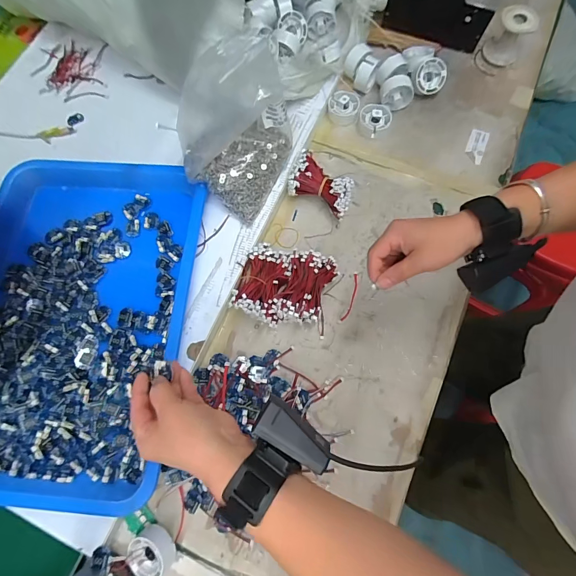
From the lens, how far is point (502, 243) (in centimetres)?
33.5

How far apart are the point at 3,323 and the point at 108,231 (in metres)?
0.194

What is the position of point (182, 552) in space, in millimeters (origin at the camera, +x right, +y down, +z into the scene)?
(-137, 343, 436)

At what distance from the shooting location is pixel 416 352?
19.35 inches

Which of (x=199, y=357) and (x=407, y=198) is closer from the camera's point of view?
(x=199, y=357)

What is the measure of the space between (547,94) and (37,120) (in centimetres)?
186.3

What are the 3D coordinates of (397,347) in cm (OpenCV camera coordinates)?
(16.1, 8.8, 49.6)

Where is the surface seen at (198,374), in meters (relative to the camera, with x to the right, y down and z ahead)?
(-0.128, 0.124, 0.483)

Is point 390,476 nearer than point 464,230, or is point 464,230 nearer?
point 464,230

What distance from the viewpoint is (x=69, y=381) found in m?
0.450

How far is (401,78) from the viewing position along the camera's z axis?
570 millimetres

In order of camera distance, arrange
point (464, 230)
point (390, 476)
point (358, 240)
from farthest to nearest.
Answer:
point (358, 240) → point (390, 476) → point (464, 230)

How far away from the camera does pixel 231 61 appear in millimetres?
370

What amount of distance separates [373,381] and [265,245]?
9.94 inches

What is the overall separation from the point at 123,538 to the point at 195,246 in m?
0.409

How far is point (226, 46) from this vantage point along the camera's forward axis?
0.376 metres

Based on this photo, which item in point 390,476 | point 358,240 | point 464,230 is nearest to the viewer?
point 464,230

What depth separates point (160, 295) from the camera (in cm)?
49.4

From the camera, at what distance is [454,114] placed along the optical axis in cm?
60.0

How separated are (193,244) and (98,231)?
0.158 m

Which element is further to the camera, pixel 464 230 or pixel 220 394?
pixel 220 394

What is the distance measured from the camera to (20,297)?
1.634 ft

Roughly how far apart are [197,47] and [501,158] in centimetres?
52.9
